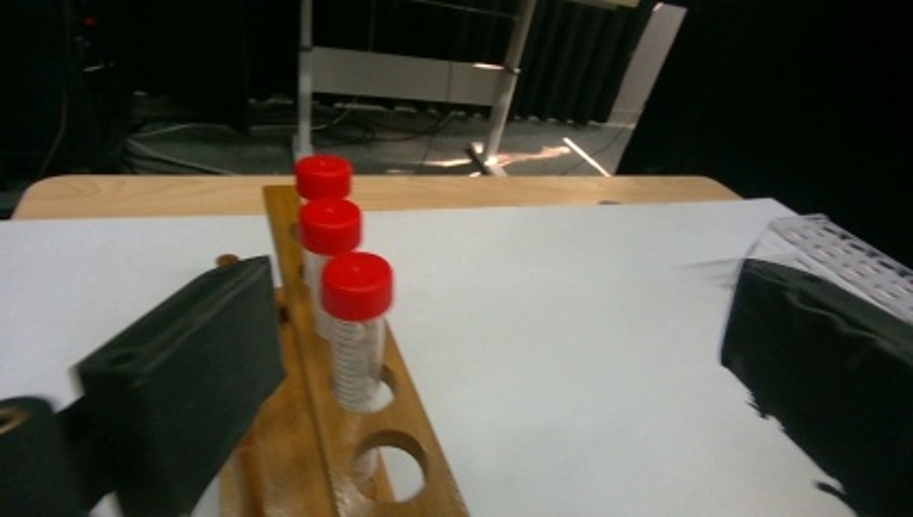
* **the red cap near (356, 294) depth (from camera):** 12.7cm.
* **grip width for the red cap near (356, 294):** 1.9cm.
